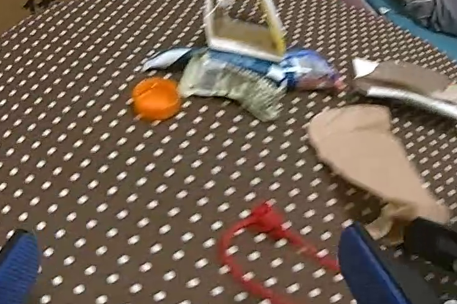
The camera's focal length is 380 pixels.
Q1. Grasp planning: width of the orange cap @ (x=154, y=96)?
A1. 0.031 m

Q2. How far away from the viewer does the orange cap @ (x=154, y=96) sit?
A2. 0.245 m

